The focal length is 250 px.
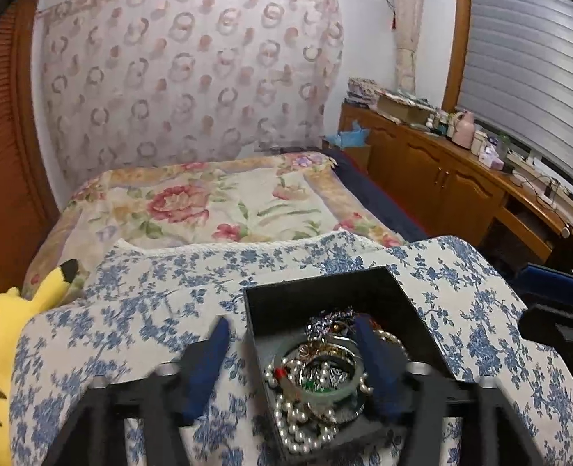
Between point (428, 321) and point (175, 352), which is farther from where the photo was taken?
point (428, 321)

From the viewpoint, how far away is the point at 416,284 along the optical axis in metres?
0.277

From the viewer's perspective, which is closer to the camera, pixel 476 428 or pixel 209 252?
pixel 476 428

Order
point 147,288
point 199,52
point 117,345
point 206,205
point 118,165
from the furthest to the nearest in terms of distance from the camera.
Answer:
point 118,165 → point 199,52 → point 206,205 → point 147,288 → point 117,345

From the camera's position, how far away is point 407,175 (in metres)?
1.475

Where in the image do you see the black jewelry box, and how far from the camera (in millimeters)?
(391,307), 203 millimeters

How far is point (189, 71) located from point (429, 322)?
1.905 metres

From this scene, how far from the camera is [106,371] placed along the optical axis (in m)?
0.160

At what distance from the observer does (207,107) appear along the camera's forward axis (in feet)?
5.338

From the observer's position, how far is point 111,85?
3.982ft

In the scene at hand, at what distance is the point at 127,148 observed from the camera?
5.049 ft

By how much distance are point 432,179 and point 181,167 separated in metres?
1.380

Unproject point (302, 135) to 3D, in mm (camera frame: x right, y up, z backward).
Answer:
(127, 815, -1999)

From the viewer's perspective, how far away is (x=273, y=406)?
15.5 cm

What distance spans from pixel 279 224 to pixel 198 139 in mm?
1310

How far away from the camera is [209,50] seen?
1.368 metres

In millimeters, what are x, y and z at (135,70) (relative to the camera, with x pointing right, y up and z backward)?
(-1036, 1145, -1236)

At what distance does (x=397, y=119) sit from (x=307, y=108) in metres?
0.742
